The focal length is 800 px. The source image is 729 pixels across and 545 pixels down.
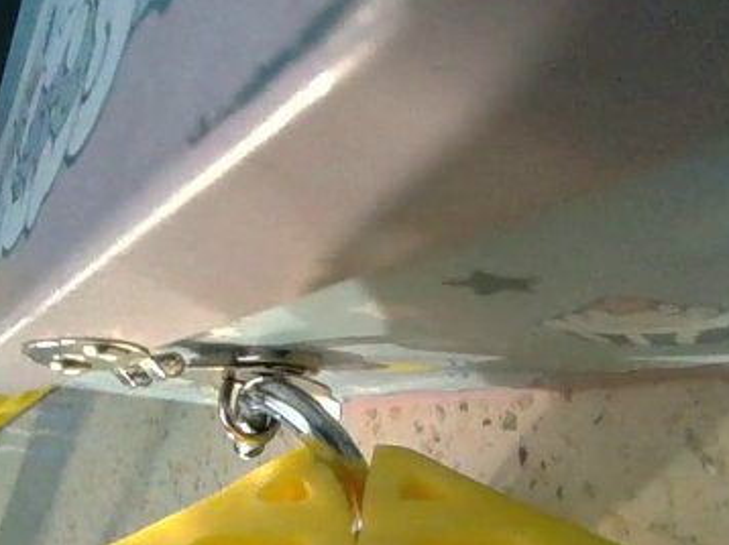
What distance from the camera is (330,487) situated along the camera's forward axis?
8.2 centimetres

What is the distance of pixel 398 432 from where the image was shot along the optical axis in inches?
5.82

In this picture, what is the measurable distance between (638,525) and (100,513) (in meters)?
0.242

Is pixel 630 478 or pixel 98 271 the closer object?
pixel 98 271

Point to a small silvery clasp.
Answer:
[90, 356]

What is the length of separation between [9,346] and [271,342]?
34 mm

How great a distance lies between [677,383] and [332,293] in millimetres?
54

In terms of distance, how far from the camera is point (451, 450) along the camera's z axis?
13.4cm

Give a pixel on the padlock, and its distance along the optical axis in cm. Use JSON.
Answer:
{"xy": [284, 413], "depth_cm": 9.2}

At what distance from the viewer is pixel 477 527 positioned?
0.075m

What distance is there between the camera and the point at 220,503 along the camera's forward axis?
7.9 cm

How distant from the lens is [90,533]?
0.304 meters

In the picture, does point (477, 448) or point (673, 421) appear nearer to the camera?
point (673, 421)

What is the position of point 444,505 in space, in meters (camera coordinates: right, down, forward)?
(0.008, 0.022, 0.079)

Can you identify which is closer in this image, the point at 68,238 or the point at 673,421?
the point at 68,238

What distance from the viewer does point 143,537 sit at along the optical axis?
0.073 metres

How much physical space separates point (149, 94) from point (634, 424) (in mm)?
76

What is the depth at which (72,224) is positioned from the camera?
0.066m

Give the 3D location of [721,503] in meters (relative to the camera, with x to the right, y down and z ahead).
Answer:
(0.040, 0.026, 0.092)
